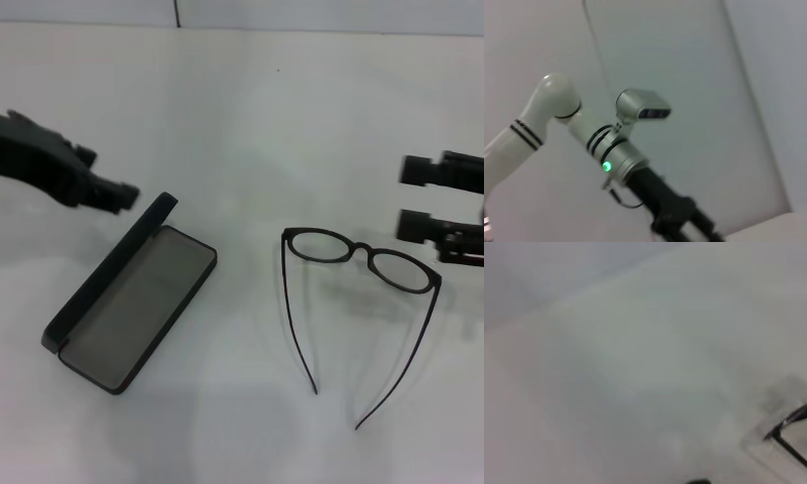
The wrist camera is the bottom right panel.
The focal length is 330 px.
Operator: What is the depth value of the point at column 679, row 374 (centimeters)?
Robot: Maybe 42.0 cm.
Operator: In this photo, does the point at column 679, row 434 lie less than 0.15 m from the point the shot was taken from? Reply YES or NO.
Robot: NO.
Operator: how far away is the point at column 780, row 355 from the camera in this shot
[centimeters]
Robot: It's 45.6 cm away.
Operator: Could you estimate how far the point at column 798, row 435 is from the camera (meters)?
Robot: I'd say 0.383 m.
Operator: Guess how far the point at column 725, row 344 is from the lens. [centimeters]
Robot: That's 45.9 cm.
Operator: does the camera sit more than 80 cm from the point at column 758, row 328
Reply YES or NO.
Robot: NO.
